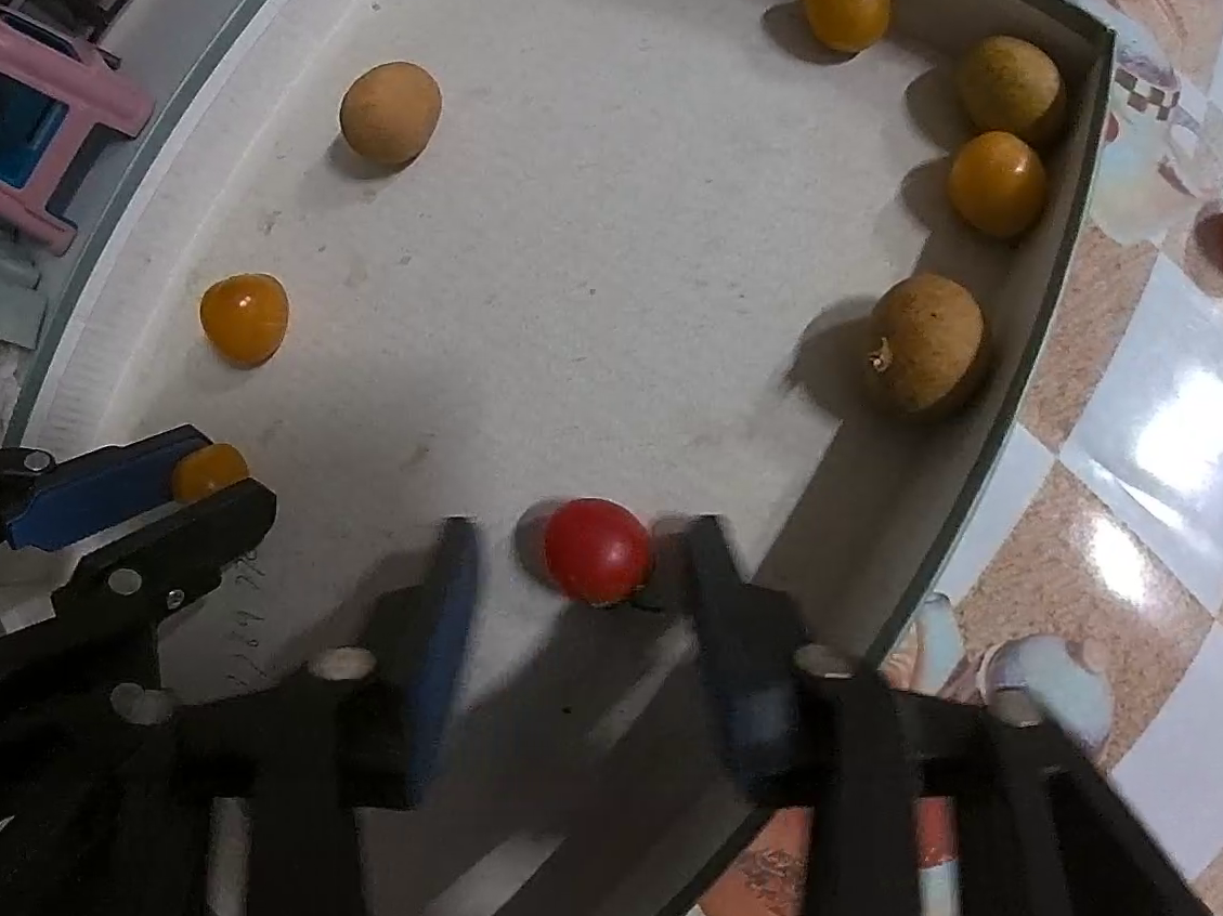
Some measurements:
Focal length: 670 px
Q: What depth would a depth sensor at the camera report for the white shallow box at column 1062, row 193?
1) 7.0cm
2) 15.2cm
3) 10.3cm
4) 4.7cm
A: 3) 10.3cm
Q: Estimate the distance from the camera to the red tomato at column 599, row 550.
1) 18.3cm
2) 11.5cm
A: 2) 11.5cm
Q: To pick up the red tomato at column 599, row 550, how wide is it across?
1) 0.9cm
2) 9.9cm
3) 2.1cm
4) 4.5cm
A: 3) 2.1cm
